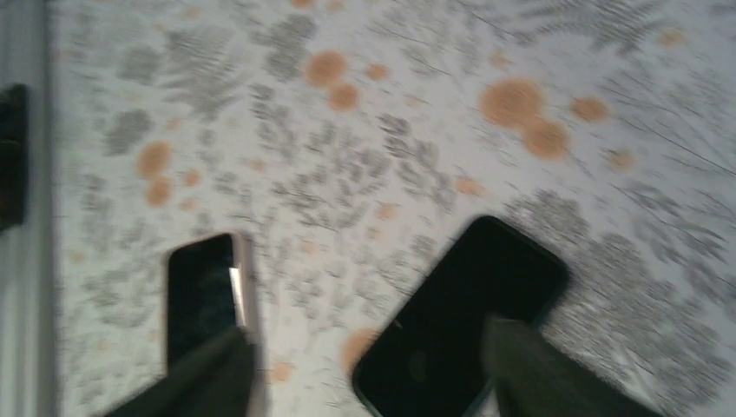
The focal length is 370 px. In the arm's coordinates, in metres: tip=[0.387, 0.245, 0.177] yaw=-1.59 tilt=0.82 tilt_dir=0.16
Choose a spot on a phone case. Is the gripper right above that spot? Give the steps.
Phone case: at (244, 288)
Spot straight below the gripper: (426, 350)
Gap right in the image ≈ -0.141 m
Gap up in the image ≈ 0.045 m
Image right, in the arm's axes = (cos(yaw), sin(yaw)) = (cos(-1.59), sin(-1.59)) = (-0.019, -1.000)
Image up, in the arm's axes = (-sin(yaw), cos(yaw)) = (1.000, -0.019)
Move = gap right × image right + gap up × image up = -0.141 × (-0.019, -1.000) + 0.045 × (1.000, -0.019) = (0.048, 0.140) m
Target = tip + move = (0.387, 0.245) + (0.048, 0.140) = (0.435, 0.385) m
Length of the move = √(0.048² + 0.140²) = 0.148 m
Lined up (within 0.02 m)? 0.148 ≥ 0.02, so no
